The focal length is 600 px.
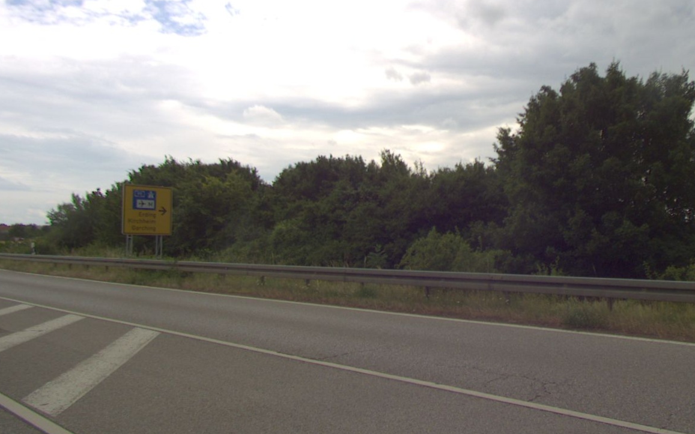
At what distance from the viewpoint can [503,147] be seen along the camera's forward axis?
27.9 meters

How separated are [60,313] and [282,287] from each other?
4.90 meters

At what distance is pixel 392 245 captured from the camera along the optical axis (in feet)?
87.3

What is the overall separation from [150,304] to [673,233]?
17713mm

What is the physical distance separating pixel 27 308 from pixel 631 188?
667 inches

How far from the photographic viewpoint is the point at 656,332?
26.1 ft

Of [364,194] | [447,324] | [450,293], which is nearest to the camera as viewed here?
[447,324]

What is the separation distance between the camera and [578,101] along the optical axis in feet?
63.9

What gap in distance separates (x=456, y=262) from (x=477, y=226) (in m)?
12.0

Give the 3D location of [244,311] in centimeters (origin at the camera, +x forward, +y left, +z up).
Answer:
(1271, 208, -189)

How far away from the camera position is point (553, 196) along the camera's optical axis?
2091 centimetres

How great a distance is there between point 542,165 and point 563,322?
42.3 feet

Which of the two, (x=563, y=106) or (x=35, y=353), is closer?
(x=35, y=353)

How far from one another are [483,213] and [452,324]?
16.5 m

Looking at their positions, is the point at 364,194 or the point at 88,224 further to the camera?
the point at 88,224

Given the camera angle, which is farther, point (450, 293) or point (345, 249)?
point (345, 249)

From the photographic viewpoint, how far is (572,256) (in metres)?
19.5

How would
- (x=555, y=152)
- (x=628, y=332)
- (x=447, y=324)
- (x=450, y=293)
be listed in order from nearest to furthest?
1. (x=628, y=332)
2. (x=447, y=324)
3. (x=450, y=293)
4. (x=555, y=152)

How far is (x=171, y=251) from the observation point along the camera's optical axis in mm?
37175

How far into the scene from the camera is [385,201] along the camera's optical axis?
28.4 meters

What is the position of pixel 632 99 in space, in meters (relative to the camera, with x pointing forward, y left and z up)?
(20.23, -10.08, 4.04)

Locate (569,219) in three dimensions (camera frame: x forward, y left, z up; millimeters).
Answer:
(21205, -8168, -71)

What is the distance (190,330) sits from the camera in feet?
33.1
